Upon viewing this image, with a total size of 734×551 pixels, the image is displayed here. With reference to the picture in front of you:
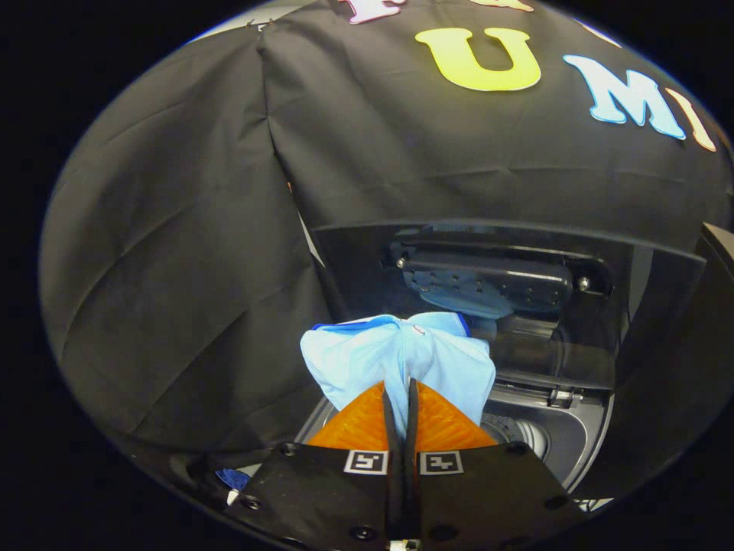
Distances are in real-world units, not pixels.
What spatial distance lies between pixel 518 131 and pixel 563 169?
0.168 metres

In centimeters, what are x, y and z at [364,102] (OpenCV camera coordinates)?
(-3.3, -52.9, 51.4)

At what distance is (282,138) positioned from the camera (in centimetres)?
57.6

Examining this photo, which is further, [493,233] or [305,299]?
[305,299]

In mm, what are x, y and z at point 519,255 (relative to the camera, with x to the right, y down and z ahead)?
(116, -19, 167)

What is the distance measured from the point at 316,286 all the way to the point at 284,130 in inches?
21.38

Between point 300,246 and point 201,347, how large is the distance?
443 mm

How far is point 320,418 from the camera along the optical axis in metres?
0.315

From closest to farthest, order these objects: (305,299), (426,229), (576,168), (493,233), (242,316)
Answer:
(493,233), (426,229), (576,168), (242,316), (305,299)

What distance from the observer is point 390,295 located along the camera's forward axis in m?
0.288

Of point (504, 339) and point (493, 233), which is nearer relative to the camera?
point (493, 233)

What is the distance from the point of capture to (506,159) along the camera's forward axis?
509 millimetres

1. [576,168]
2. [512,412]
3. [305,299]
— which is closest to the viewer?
[512,412]

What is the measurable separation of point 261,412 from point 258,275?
0.581 m

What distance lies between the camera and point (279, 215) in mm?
648

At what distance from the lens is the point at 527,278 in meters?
0.162

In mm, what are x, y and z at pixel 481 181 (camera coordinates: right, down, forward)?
(290, -290, 569)

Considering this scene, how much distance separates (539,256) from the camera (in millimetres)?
157

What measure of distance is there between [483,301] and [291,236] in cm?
59.8

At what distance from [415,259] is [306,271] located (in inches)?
22.04

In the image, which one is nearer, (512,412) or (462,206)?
(512,412)

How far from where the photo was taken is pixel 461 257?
195 mm

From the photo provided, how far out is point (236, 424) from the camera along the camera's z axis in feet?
2.279
